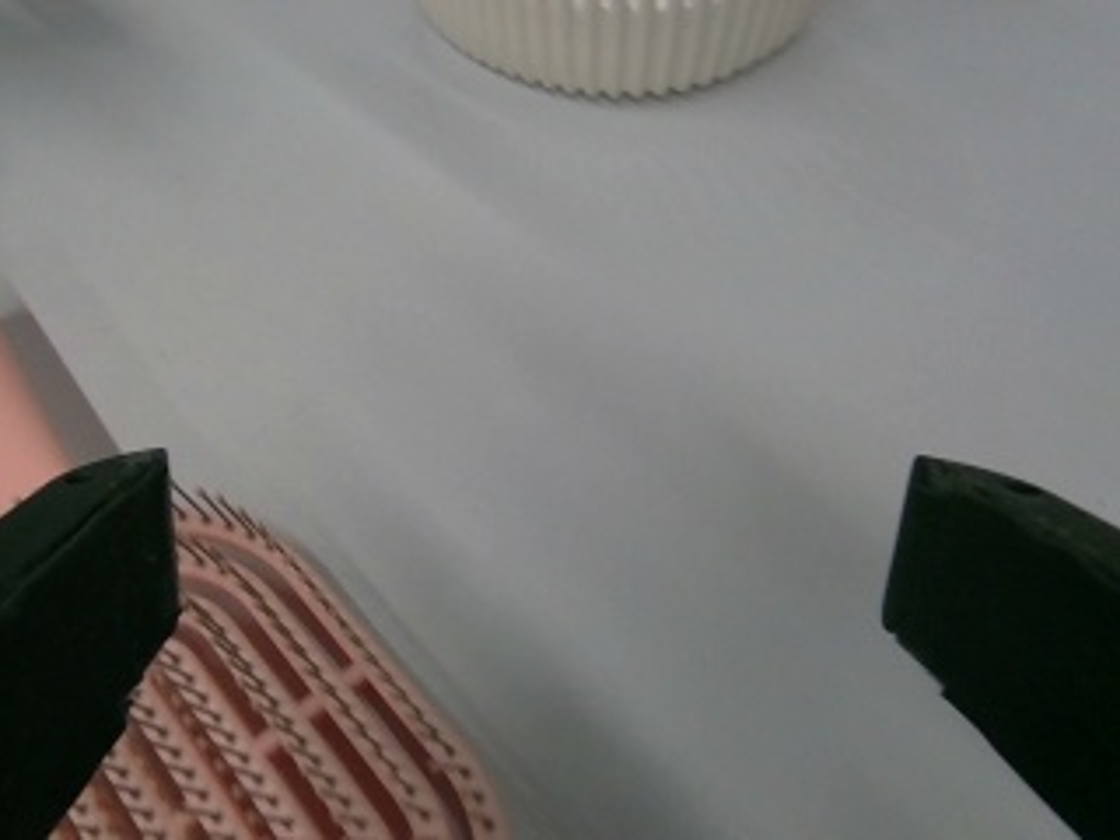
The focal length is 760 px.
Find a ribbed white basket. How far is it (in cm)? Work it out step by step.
Location: (600, 47)
Edge pixels: (463, 49), (775, 49)
Size in pixels = 775 - 463 = 312 px
Real size ≈ 9.9 cm
Distance = focal length × real size / size in pixels = 760 × 9.9 / 312 = 24.1 cm
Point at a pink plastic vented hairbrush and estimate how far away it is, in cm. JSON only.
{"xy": [288, 743], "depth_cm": 13.9}
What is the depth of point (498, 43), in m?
0.243
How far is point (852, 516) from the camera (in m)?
0.162
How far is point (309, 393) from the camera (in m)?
0.195
